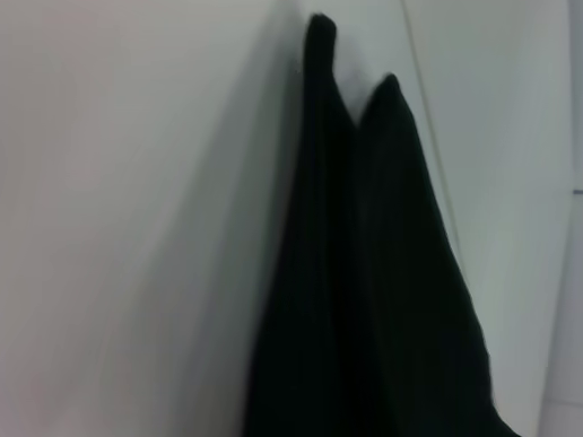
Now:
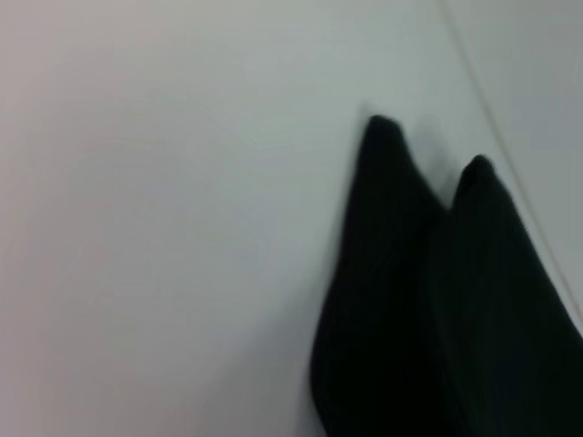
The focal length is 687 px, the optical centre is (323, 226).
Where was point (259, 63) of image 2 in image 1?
out of view
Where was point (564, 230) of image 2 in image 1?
[461, 169]
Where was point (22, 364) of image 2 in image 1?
out of view
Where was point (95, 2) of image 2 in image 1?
out of view
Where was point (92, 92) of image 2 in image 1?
out of view
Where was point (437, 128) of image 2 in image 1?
[357, 34]
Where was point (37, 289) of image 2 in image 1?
out of view
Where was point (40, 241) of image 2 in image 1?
out of view
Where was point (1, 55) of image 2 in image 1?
out of view
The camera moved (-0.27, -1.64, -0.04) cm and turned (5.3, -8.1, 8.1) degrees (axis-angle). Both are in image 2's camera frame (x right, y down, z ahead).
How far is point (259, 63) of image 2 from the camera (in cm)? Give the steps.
In image 1: out of view, so can't triangulate
Estimated depth ≈ 19.8 cm
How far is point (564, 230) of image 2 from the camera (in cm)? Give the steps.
In image 1: (461, 169)
Lens distortion: small
Without the rotation = (461, 169) rotated by (-5.3, 8.1, -8.1) degrees = (559, 205)
Shift in y = 205 − 230 = -25 px
Pixels from centre = 205 − 226 = -21 px
Depth = (focal length × move down − pixels from centre × move ahead) / shift = (687 × (-1.64) − (-21) × (-0.04)) / (-25) = (-1126.68 − 0.84) / (-25) = -1127.52 / (-25) = 45.1 cm
